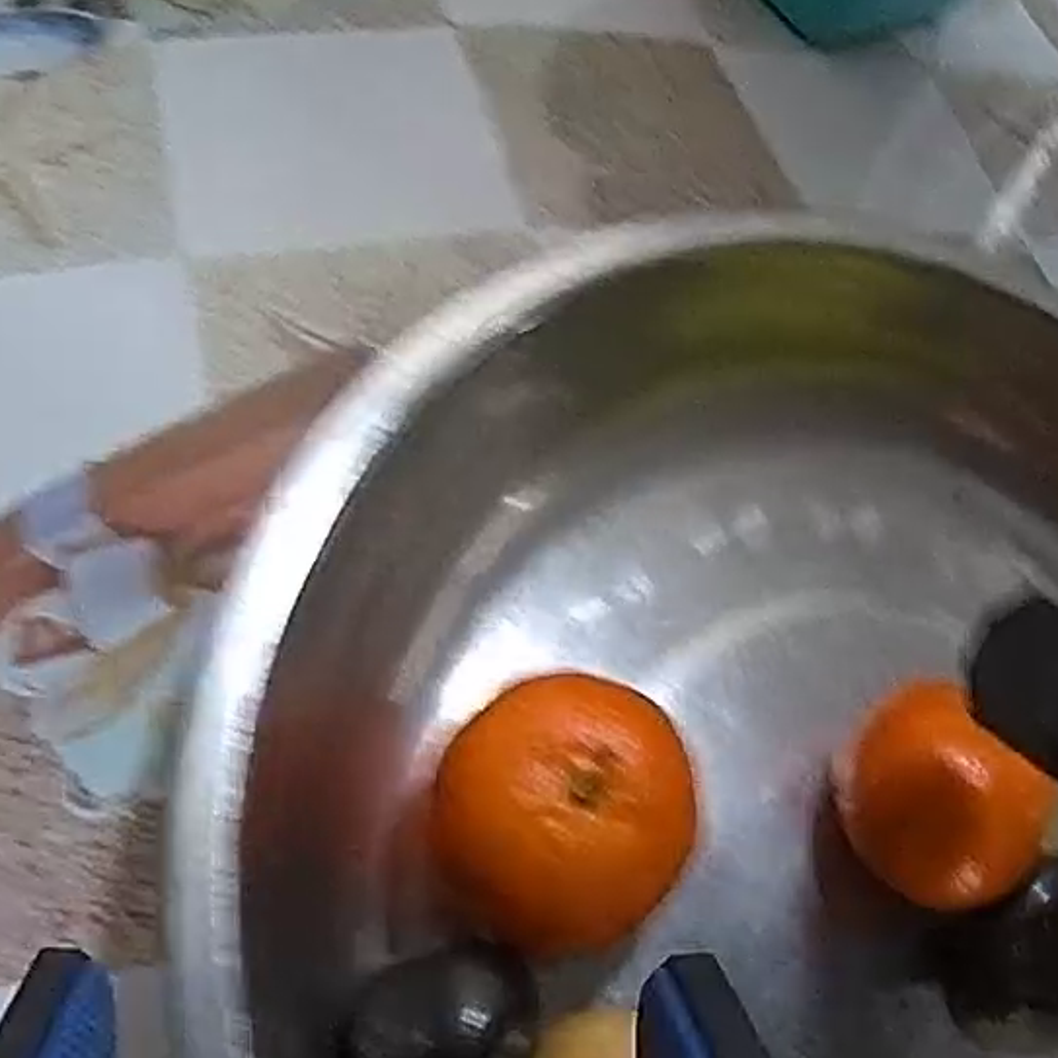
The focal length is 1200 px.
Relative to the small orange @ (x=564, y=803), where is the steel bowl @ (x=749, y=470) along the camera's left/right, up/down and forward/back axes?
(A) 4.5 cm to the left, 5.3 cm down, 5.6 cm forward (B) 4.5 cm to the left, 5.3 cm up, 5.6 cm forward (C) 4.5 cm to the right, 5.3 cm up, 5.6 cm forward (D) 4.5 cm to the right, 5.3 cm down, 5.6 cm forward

C

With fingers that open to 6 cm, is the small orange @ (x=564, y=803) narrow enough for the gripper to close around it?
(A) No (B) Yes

B

